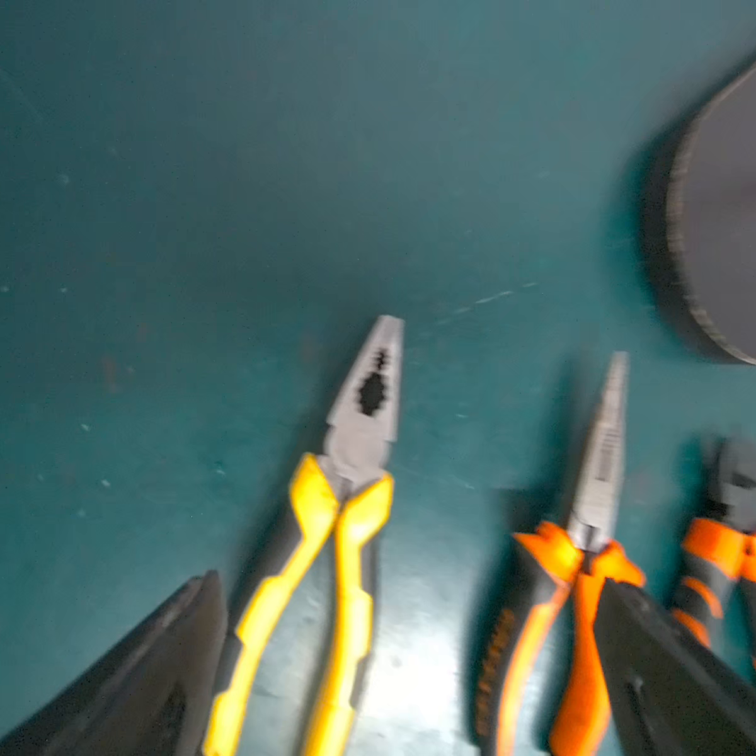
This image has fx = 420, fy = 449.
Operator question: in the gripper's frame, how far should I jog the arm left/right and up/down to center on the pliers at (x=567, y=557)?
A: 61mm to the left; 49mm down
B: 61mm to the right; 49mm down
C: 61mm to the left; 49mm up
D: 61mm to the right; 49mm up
B
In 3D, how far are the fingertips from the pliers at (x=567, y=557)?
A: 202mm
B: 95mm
B
